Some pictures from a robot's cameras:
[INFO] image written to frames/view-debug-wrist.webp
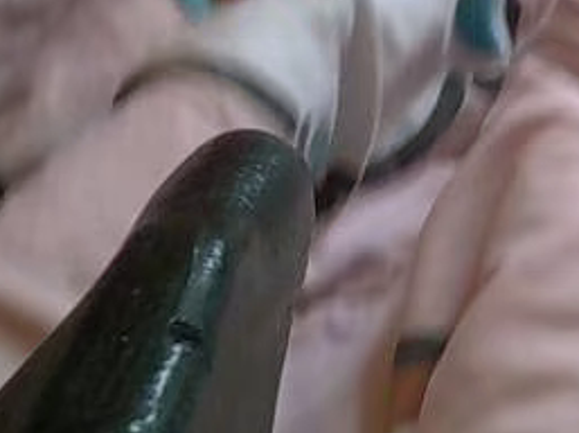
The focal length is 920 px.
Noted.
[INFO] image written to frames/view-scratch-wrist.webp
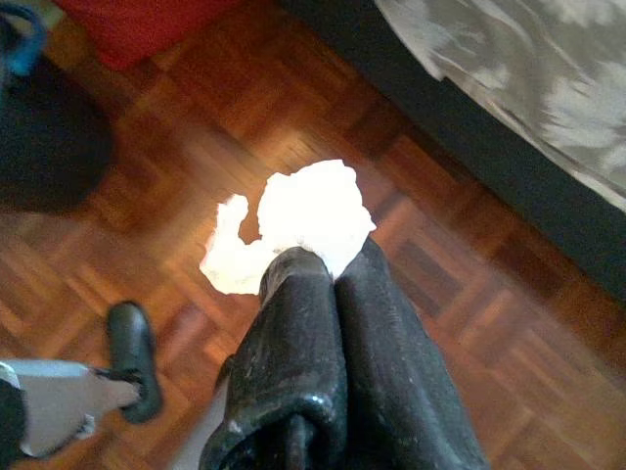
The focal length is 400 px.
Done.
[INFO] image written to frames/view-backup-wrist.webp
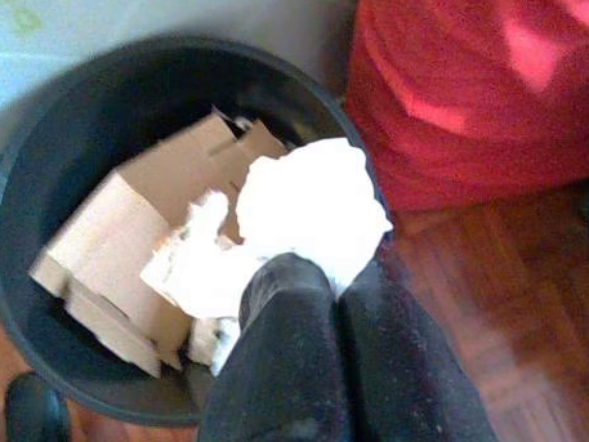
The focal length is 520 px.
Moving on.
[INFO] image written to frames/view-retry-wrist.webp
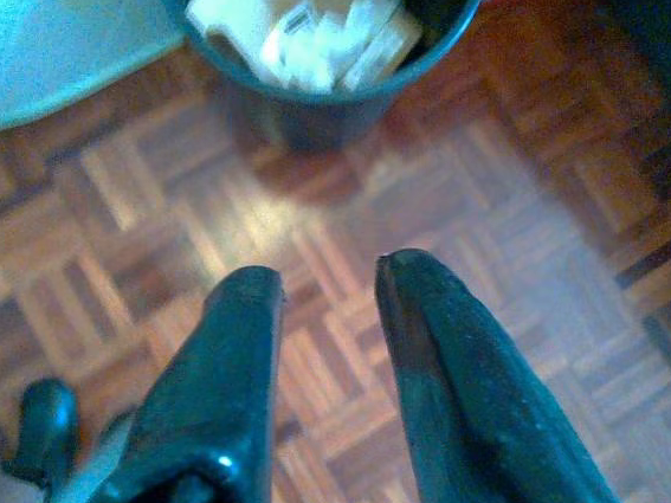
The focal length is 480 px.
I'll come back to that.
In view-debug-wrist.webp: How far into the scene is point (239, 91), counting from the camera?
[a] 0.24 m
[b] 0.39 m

[a] 0.24 m

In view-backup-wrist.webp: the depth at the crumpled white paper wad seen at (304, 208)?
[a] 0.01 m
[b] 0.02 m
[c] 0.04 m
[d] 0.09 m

[d] 0.09 m

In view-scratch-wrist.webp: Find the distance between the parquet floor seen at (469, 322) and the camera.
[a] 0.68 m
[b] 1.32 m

[a] 0.68 m

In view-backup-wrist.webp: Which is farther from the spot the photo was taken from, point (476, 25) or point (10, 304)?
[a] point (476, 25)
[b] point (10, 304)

[b] point (10, 304)

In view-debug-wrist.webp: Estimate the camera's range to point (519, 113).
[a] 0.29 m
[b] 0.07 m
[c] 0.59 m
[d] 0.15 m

[a] 0.29 m

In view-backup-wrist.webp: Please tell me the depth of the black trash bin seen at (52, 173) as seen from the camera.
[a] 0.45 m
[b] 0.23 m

[a] 0.45 m

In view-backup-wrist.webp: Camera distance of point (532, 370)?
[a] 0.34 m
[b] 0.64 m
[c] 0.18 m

[b] 0.64 m

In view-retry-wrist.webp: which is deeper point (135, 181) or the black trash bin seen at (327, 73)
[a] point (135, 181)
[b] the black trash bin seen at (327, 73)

[a] point (135, 181)

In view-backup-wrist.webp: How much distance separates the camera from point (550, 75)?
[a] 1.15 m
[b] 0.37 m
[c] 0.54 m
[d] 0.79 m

[b] 0.37 m

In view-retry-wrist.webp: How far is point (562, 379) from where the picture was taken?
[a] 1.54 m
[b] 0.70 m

[b] 0.70 m

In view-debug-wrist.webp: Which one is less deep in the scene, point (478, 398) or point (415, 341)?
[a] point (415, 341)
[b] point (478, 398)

[b] point (478, 398)

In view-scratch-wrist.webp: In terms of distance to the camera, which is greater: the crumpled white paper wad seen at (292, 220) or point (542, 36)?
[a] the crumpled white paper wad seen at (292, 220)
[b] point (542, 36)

[b] point (542, 36)

